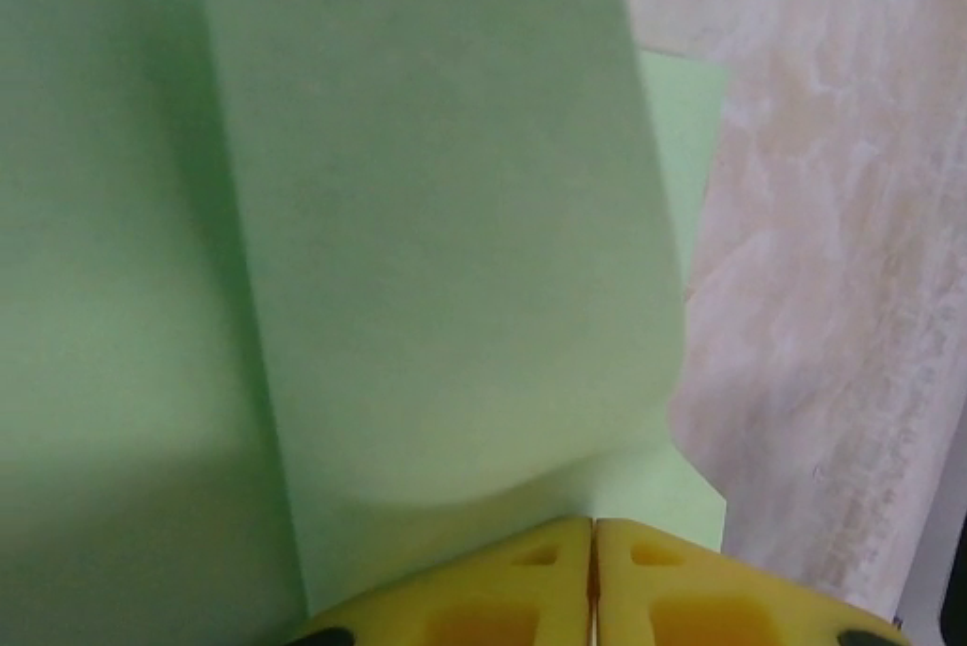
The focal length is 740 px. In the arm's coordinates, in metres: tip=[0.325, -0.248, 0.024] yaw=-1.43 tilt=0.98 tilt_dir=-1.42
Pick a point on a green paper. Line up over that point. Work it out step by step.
Green paper: pixel (145, 564)
Where the gripper would land: (537, 524)
Error right in the picture ≈ -0.044 m
Error up in the picture ≈ 0.030 m, after correcting for the viewing angle (in raw pixels, the point is below the landing spot)
Picture right, in the arm's axes = (cos(yaw), sin(yaw)) = (cos(-1.43), sin(-1.43)) = (0.140, -0.990)
Picture up, in the arm's axes = (-sin(yaw), cos(yaw)) = (0.990, 0.140)
Move = error right * picture right + error up * picture up = -0.044 * (0.140, -0.990) + 0.030 * (0.990, 0.140) = (0.024, 0.048) m
New position = tip + move = (0.325, -0.248) + (0.024, 0.048) = (0.349, -0.200) m
Distance to move = sqrt(0.024^2 + 0.048^2) = 0.054 m
Already lined up (within 0.02 m)? 0.054 >= 0.02, so no
